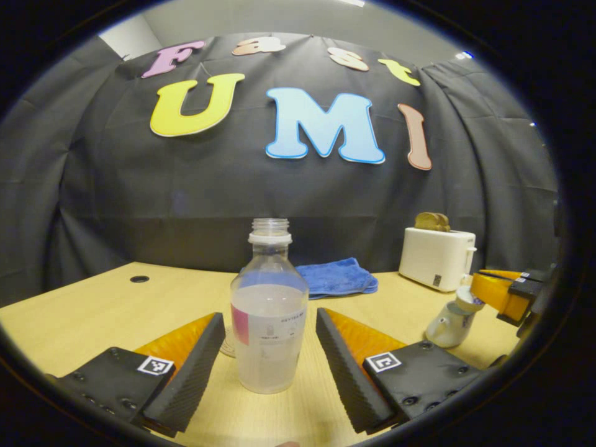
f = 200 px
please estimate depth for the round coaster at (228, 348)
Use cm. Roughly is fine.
It's roughly 22 centimeters from the lens.
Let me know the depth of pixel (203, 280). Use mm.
Depth: 498 millimeters.
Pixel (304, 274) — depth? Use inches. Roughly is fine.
Approximately 21 inches.
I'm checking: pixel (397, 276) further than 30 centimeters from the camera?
yep
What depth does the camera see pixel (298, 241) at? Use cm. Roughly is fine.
Approximately 60 centimeters.
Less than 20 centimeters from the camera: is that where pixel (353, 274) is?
nope
